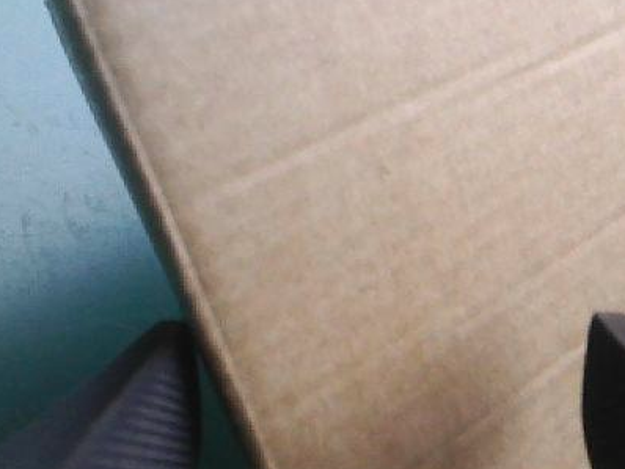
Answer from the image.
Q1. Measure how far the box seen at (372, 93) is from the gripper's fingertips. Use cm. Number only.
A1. 4.3

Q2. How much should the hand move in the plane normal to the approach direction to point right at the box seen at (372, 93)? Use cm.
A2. left: 0.3 and up: 4.0

